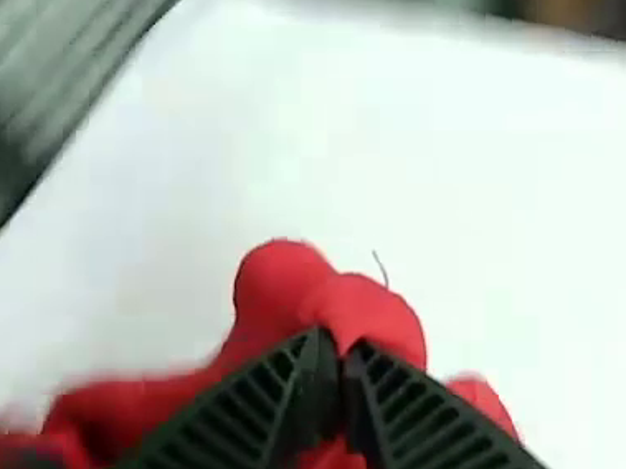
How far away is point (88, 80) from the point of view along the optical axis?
0.570 meters

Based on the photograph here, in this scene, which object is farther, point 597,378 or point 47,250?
point 47,250

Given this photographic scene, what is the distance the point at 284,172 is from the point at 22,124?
192 mm

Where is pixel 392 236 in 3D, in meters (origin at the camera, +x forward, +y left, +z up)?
(0.432, -0.046, -0.001)

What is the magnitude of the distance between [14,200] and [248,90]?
180 mm

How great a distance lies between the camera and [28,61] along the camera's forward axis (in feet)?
1.725

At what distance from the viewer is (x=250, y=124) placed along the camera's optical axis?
0.512 metres

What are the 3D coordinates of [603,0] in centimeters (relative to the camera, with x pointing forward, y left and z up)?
(130.1, -52.0, 41.9)

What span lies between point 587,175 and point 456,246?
0.087 m

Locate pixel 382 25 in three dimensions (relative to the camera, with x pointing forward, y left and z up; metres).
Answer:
(0.532, -0.050, 0.149)

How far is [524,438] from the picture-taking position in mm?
350

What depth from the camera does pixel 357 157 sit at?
1.545ft

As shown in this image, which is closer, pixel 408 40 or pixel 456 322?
pixel 456 322

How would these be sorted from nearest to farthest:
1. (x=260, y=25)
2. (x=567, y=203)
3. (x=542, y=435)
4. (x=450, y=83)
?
(x=542, y=435), (x=567, y=203), (x=450, y=83), (x=260, y=25)

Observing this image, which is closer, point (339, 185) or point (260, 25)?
point (339, 185)

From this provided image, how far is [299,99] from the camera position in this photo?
1.681ft

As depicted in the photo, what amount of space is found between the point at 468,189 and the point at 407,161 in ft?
0.148

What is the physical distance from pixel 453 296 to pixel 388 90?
0.534ft

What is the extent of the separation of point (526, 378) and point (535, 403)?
1.4 centimetres

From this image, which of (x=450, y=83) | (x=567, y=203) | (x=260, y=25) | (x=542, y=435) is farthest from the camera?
(x=260, y=25)

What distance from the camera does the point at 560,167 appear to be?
1.397 ft

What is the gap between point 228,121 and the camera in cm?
51.9

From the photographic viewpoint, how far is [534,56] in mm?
478
